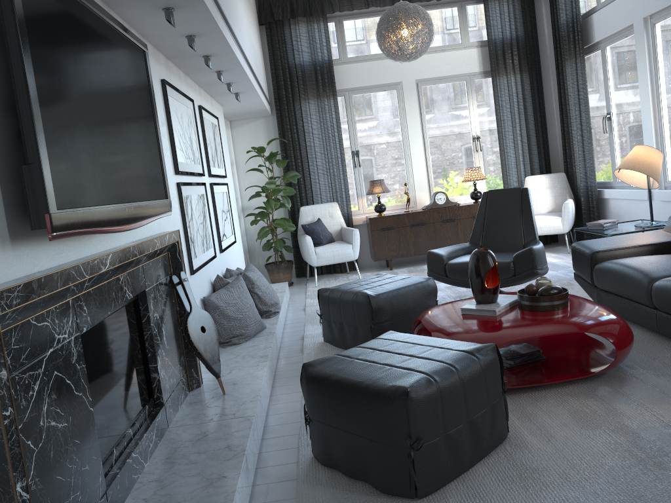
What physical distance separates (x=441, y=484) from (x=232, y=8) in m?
3.06

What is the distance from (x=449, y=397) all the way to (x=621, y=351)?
1.06m

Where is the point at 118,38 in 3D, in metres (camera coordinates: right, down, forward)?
(-0.78, -0.68, 2.09)

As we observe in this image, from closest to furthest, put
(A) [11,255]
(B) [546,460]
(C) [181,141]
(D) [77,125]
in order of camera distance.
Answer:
(A) [11,255], (D) [77,125], (B) [546,460], (C) [181,141]

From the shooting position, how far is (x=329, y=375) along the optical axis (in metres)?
2.10

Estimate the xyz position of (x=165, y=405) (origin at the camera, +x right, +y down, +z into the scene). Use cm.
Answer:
(-69, 72, 235)

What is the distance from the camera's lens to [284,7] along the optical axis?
21.0 feet

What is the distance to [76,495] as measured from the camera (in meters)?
1.49

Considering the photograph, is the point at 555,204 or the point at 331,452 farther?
the point at 555,204

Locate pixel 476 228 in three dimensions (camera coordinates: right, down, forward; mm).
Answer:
(1129, 0, 4662)

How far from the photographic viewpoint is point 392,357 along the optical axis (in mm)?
2164

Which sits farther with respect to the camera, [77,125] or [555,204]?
[555,204]

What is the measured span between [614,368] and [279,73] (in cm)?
485

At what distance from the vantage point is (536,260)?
3874 mm

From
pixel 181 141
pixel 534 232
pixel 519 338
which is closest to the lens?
pixel 519 338

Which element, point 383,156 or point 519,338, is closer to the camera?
point 519,338

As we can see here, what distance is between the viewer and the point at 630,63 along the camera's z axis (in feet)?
17.5

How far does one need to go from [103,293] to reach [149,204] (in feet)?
1.44

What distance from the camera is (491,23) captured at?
656 centimetres

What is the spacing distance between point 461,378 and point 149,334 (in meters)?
1.22

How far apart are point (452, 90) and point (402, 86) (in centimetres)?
59

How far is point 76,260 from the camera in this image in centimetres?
173

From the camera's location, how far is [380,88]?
21.9 ft
